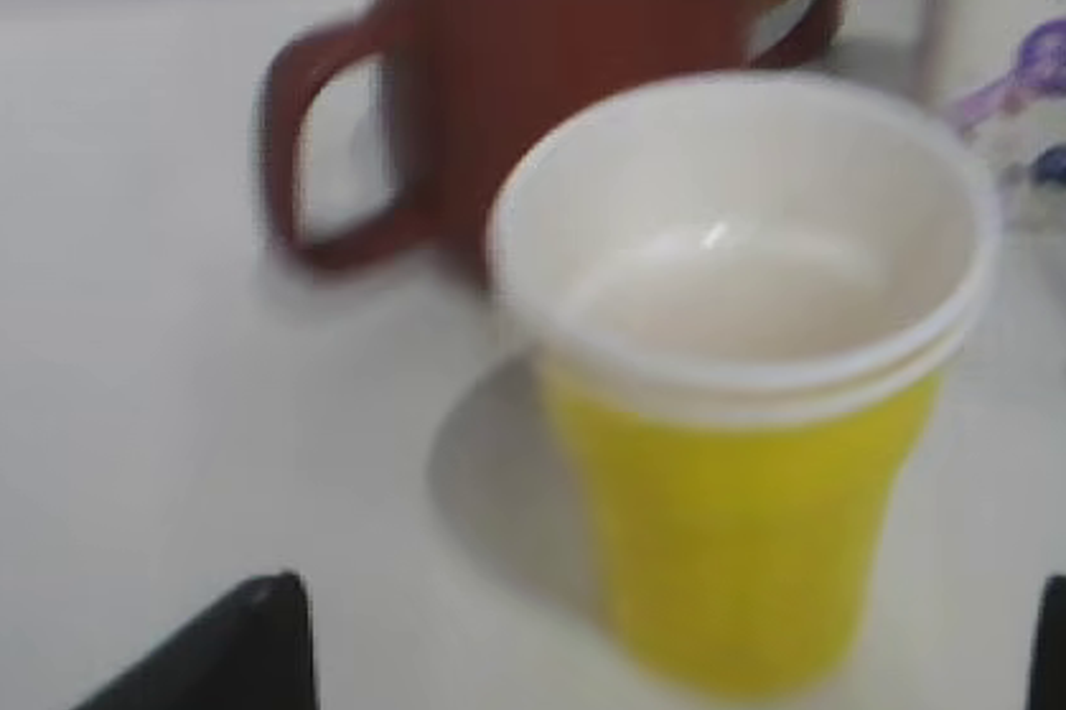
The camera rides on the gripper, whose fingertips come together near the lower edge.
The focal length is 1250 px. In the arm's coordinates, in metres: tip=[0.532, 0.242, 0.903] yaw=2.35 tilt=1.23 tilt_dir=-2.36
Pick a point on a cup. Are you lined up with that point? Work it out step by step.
Cup: at (741, 500)
Where the gripper would land if it went straight down: below the picture
Gap right in the picture: about 0.010 m
Gap up in the picture: about 0.045 m
Picture right, in the arm's axes = (cos(yaw), sin(yaw)) = (cos(2.35), sin(2.35)) = (-0.703, 0.711)
Picture up, in the arm's axes = (-sin(yaw), cos(yaw)) = (-0.711, -0.703)
Move = gap right * picture right + gap up * picture up = 0.010 * (-0.703, 0.711) + 0.045 * (-0.711, -0.703) = (-0.039, -0.025) m
Goal = tip + move = (0.532, 0.242) + (-0.039, -0.025) = (0.493, 0.217) m
Distance to move = sqrt((-0.039)^2 + (-0.025)^2) = 0.046 m
Lined up (within 0.02 m)? 0.046 >= 0.02, so no
